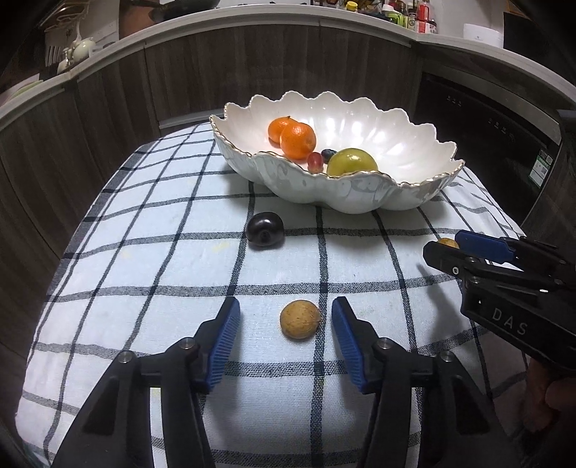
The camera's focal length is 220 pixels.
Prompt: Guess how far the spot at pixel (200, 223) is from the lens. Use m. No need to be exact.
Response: Looks like 0.19 m.

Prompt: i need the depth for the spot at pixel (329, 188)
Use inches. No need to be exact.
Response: 5 in.

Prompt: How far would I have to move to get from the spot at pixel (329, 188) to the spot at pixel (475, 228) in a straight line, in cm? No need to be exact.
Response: Roughly 19 cm.

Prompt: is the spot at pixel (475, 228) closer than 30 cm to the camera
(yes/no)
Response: Yes

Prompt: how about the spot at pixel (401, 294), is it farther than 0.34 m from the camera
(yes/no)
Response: No

